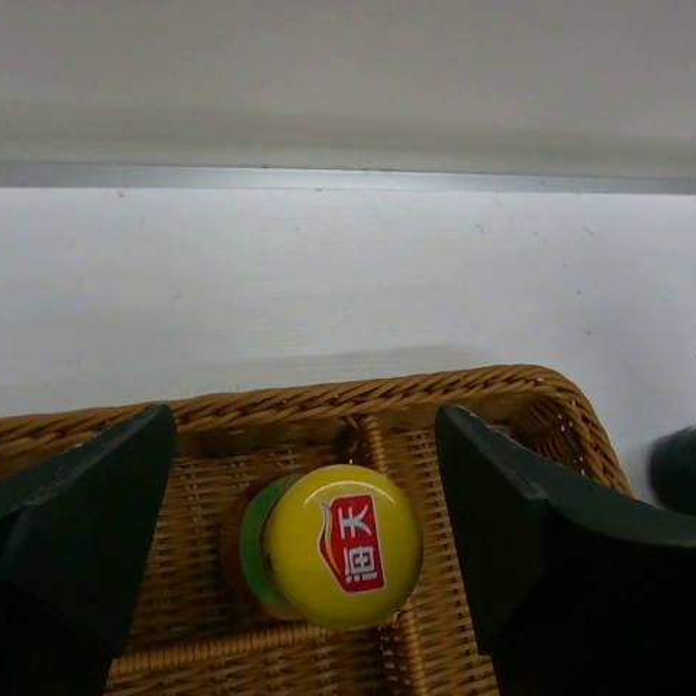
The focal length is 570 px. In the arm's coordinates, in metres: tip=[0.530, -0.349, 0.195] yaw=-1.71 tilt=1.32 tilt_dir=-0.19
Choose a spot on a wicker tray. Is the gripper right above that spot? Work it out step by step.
Wicker tray: pixel (238, 435)
Spot straight below the gripper: (245, 519)
Offset right in the picture: about -0.009 m
Offset up in the picture: about 0.034 m
Picture right, in the arm's axes = (cos(yaw), sin(yaw)) = (cos(-1.71), sin(-1.71)) = (-0.139, -0.990)
Picture up, in the arm's axes = (-sin(yaw), cos(yaw)) = (0.990, -0.139)
Move = offset right * picture right + offset up * picture up = -0.009 * (-0.139, -0.990) + 0.034 * (0.990, -0.139) = (0.035, 0.004) m
Goal = tip + move = (0.530, -0.349) + (0.035, 0.004) = (0.565, -0.345) m
Distance to move = sqrt(0.035^2 + 0.004^2) = 0.035 m
Lined up (within 0.02 m)? 0.035 >= 0.02, so no
